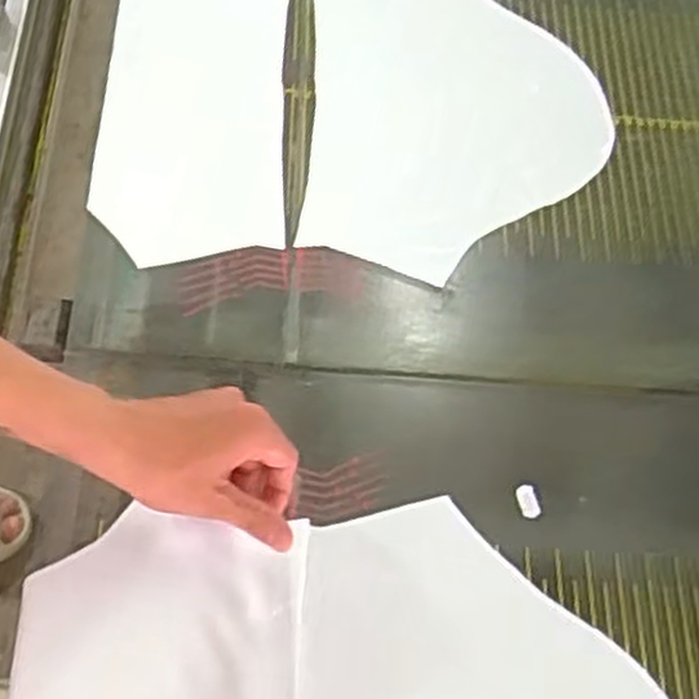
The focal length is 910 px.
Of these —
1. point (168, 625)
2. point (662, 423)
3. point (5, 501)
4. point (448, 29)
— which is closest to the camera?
point (168, 625)

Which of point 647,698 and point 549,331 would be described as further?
point 549,331

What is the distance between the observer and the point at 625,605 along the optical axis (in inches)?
23.95

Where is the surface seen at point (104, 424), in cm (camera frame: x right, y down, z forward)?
(-13.9, 4.2, 50.8)

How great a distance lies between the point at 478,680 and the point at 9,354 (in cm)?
33.9

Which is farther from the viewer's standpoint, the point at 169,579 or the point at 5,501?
the point at 5,501

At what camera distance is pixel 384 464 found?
2.027ft

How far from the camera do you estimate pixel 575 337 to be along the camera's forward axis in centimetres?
67.2

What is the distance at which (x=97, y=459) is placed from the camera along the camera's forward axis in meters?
0.510

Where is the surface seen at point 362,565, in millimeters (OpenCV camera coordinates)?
(7, 136, 590)

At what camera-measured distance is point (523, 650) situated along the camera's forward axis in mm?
580

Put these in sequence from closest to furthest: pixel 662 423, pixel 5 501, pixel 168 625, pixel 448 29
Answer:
pixel 168 625 < pixel 662 423 < pixel 448 29 < pixel 5 501

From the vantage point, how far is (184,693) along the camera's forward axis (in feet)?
1.837

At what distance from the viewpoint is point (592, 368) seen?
66.3cm

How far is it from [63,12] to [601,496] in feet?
1.855

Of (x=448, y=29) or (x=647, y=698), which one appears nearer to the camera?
(x=647, y=698)

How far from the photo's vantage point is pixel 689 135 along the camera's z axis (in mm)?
744

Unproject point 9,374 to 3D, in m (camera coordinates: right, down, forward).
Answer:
(-0.182, 0.013, 0.476)

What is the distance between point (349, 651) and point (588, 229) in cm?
35.3

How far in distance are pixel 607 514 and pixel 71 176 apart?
45.67 inches

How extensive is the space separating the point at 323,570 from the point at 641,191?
1.253 ft

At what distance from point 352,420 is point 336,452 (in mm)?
24

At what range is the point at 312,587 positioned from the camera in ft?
1.911
